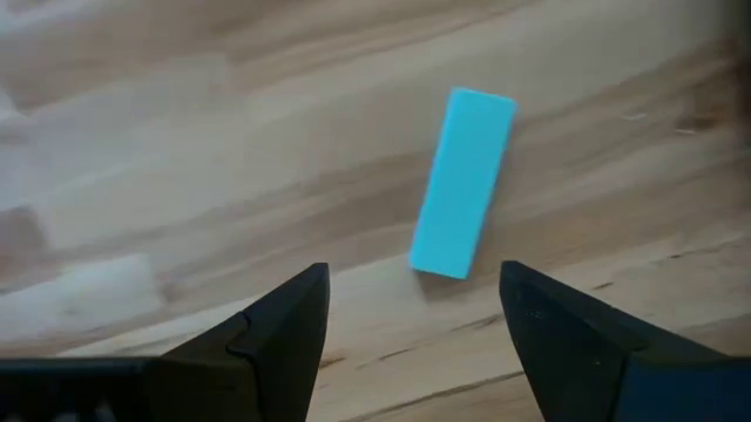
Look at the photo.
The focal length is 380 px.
left-right and up-down from the gripper axis to the light blue block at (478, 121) (mm; count right and up as positive): [35, 32]
the light blue block offset from the fingertips along pointing direction (mm): 90
